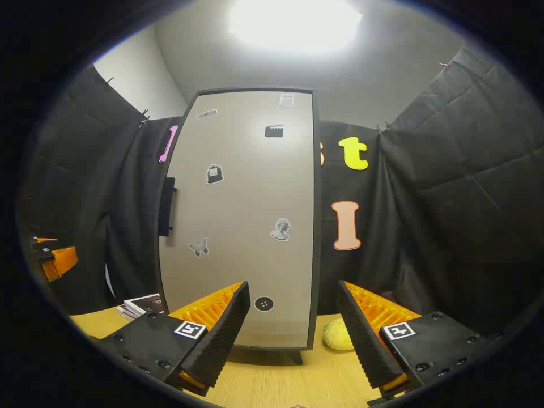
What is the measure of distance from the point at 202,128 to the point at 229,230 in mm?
315

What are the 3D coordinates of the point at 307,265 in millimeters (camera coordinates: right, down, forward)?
(74, 148, 356)

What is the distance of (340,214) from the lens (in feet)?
3.134

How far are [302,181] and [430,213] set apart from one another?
0.625 m

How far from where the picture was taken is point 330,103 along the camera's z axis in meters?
1.614

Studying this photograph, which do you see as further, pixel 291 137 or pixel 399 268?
pixel 399 268

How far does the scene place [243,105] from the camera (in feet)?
1.438

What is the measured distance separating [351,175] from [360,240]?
452mm

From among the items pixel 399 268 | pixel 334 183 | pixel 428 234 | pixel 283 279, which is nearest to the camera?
pixel 283 279

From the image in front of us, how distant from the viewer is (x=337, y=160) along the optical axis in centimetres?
105.6

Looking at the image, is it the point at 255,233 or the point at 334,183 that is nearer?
the point at 255,233

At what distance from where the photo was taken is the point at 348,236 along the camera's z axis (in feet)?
3.044

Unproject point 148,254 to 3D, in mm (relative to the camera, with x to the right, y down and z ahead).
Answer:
(-767, 333, 876)

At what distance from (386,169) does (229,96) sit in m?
0.972

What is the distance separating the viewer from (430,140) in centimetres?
51.7

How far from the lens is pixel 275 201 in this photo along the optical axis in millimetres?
384

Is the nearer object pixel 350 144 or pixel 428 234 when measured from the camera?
pixel 428 234

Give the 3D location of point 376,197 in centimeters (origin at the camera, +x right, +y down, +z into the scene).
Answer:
(62.4, -4.8, 95.2)

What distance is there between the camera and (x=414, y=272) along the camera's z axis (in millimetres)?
604

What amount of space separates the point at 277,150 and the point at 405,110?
0.900 metres

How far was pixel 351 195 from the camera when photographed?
99.5 centimetres

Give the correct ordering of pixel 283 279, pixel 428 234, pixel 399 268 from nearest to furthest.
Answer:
1. pixel 283 279
2. pixel 428 234
3. pixel 399 268

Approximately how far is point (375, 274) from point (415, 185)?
0.609 metres
